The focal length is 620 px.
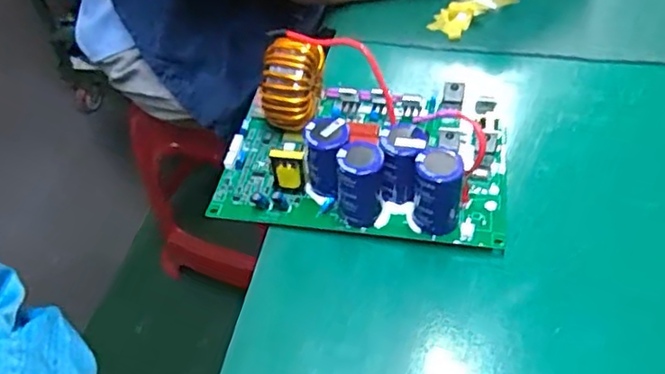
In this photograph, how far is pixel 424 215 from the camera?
39.0 cm

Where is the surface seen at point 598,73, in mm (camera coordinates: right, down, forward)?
(216, -92, 503)

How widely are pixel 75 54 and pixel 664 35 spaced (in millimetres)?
1455

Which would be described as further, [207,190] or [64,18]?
[64,18]

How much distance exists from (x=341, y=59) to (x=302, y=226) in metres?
0.17

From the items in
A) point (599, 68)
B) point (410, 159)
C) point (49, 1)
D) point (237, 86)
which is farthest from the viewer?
point (49, 1)

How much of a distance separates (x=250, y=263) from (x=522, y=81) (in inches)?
27.06

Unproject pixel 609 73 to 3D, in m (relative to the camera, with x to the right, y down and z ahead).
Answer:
(0.224, -0.092, 0.502)

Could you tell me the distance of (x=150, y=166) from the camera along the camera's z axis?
109.0 cm

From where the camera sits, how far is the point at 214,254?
3.639 ft

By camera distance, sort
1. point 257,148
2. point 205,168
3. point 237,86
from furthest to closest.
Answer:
point 205,168
point 237,86
point 257,148

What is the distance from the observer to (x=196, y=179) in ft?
3.52

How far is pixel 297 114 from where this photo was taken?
0.44 meters

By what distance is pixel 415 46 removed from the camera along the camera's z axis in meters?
0.55

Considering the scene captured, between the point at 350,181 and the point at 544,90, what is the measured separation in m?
0.21

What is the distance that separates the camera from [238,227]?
1.07 meters

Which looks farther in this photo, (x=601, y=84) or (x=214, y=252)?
(x=214, y=252)

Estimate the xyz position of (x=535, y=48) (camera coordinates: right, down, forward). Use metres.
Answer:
(0.174, -0.119, 0.533)

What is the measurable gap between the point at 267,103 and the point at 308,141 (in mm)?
70

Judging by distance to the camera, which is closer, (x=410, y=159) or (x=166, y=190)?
(x=410, y=159)

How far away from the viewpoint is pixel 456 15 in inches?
21.91

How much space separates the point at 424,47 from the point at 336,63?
0.08m

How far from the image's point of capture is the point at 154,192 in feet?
3.60
